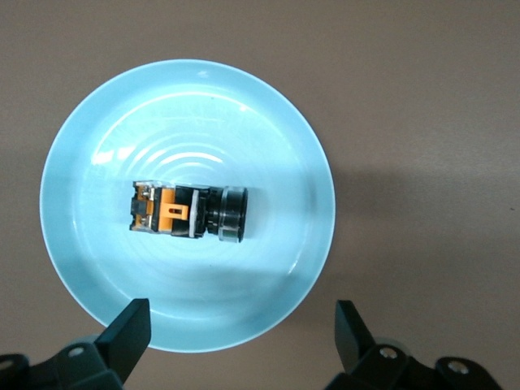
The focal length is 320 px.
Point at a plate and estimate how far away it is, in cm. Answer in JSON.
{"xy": [89, 155], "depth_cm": 20.4}
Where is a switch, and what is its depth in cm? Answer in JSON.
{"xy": [186, 211], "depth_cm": 18.1}
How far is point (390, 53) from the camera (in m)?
0.210
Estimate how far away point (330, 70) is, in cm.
21.0
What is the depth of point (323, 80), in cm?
21.1
